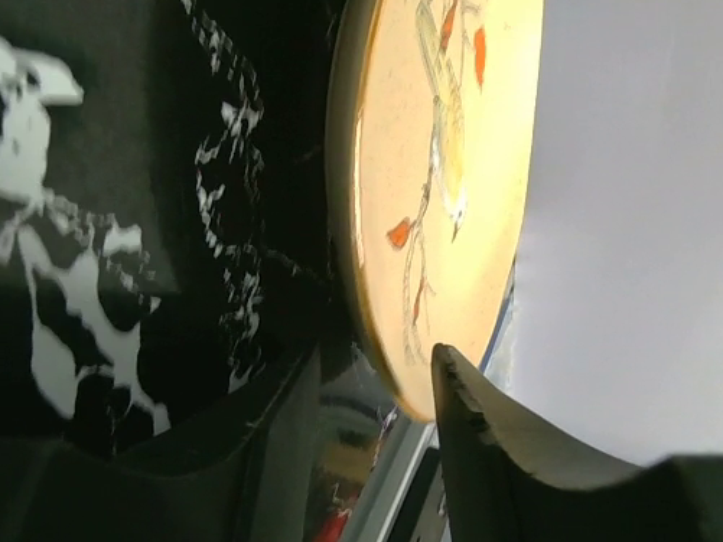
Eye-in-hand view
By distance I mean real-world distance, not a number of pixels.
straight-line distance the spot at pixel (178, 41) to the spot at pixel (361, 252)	51 mm
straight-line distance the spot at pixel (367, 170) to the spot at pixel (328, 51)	32 mm
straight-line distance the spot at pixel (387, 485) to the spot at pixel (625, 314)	288 mm
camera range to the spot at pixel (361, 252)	117 mm
